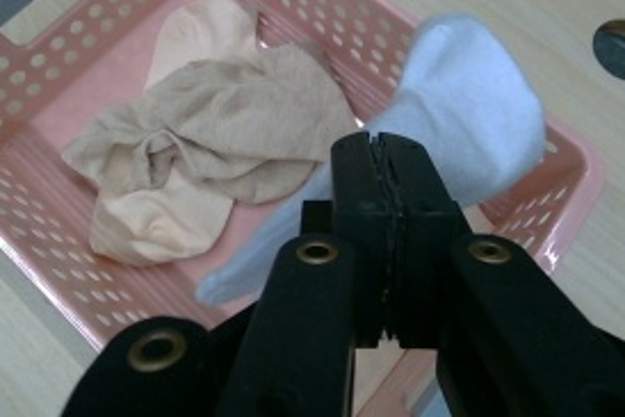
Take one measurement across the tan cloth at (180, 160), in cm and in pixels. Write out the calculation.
Actual size ≈ 16.5 cm
Endpoints: (98, 250), (287, 45)
Size in the image = √((287 − 98)² + (250 − 45)²) = 279 px
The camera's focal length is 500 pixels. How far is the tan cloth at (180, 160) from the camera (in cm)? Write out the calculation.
Distance = focal length × actual size / size in the image = 500 × 16.5 / 279 = 29.6 cm
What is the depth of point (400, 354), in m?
0.27
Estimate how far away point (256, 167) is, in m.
0.29
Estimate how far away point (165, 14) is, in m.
0.35
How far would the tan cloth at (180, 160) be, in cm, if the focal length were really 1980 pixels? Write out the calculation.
Distance = focal length × actual size / size in the image = 1980 × 16.5 / 279 = 117.1 cm
